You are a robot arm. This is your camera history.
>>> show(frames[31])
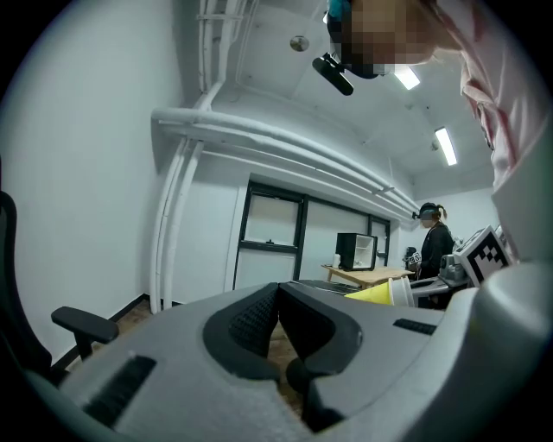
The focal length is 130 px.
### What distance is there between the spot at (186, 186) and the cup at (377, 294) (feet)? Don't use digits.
five feet

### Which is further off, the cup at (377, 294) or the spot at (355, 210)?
the spot at (355, 210)

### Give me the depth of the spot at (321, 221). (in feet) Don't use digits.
seven feet

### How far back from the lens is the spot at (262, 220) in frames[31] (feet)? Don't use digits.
six feet

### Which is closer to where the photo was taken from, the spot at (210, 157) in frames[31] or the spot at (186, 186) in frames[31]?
the spot at (186, 186) in frames[31]

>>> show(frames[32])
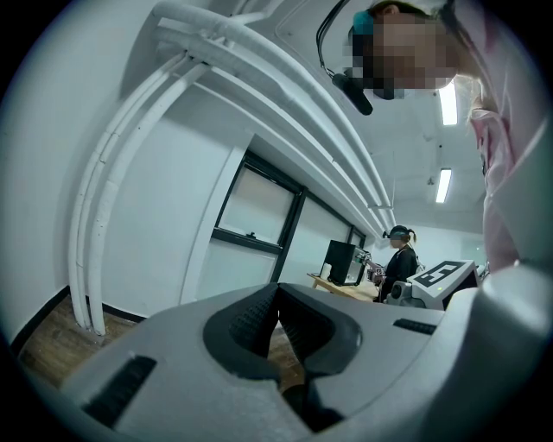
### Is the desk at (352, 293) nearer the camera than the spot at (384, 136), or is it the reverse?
the desk at (352, 293)

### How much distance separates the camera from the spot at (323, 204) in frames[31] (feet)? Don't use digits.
seven feet

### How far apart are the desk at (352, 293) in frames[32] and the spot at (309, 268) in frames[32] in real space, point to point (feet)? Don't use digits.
three feet

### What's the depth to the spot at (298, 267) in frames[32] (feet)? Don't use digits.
six feet

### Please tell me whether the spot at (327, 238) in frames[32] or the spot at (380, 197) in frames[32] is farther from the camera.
the spot at (327, 238) in frames[32]

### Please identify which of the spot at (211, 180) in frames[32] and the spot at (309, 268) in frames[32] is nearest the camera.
the spot at (211, 180) in frames[32]

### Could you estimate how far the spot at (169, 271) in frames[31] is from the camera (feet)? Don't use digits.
three feet

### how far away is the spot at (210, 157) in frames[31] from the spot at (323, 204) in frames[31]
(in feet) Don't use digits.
six feet

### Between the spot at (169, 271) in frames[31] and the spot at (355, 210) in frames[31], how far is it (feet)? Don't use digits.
ten feet

